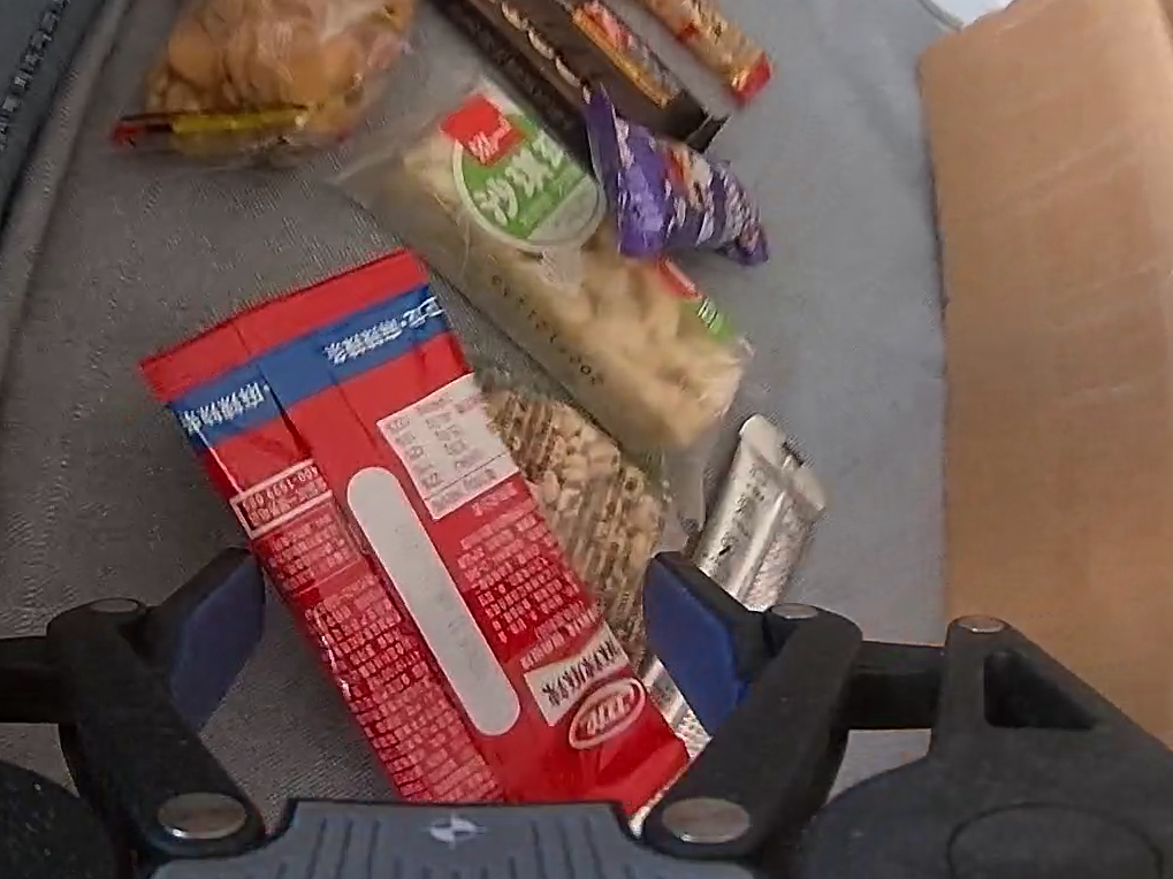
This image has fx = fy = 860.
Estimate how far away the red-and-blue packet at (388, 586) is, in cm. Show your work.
Actual span ≈ 5.2 cm
Opposite edges: (306, 631), (537, 506)
Span in pixels = √((537 − 306)² + (631 − 506)²) = 263 px
Depth = focal length × actual span ÷ span in pixels = 860 × 5.2 ÷ 263 = 17.0 cm
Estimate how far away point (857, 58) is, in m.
0.331
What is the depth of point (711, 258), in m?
0.269
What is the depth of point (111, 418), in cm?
19.2
